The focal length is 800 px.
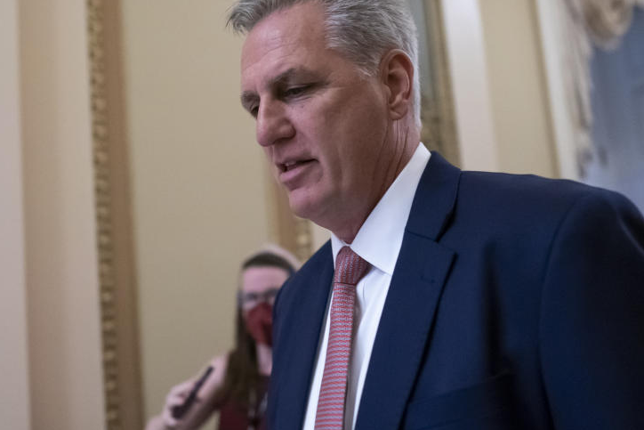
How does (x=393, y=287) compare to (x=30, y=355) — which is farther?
(x=30, y=355)

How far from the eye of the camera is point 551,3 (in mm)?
4759

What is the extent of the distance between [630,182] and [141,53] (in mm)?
3739

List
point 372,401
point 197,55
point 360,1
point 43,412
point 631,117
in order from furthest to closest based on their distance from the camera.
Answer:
point 631,117, point 197,55, point 43,412, point 360,1, point 372,401

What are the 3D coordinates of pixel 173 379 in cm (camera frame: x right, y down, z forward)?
(-59, 65, 319)

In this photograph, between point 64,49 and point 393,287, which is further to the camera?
point 64,49

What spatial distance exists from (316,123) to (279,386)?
506 millimetres

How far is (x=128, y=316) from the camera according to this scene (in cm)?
317

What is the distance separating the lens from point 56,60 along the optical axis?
10.4 feet

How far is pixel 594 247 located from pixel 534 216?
10 centimetres

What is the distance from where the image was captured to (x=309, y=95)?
133 cm

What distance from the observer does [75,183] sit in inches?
122

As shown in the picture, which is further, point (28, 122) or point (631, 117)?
point (631, 117)

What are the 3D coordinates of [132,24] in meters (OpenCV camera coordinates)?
(-0.81, -0.81, 3.39)

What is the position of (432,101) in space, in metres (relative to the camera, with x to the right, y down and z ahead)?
(0.55, -0.57, 3.98)

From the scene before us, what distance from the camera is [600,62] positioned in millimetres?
5983

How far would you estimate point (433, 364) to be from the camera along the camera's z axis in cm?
113

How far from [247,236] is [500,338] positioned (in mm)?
2419

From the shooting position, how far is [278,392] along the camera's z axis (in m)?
1.49

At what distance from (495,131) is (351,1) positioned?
296cm

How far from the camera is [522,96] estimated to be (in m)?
4.52

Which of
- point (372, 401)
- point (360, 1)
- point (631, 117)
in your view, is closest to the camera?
point (372, 401)

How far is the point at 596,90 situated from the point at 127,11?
3.74 metres
